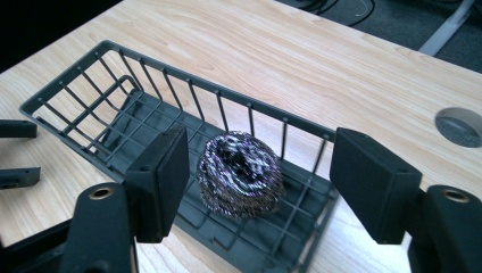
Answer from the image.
Question: Please work out how wide the steel-wool scourer located at x=241, y=171 is. (Unit: m)
Answer: 0.053

Question: Tell me the distance from the viewpoint to the steel-wool scourer located at x=241, y=171. (Unit: m)
Answer: 0.142

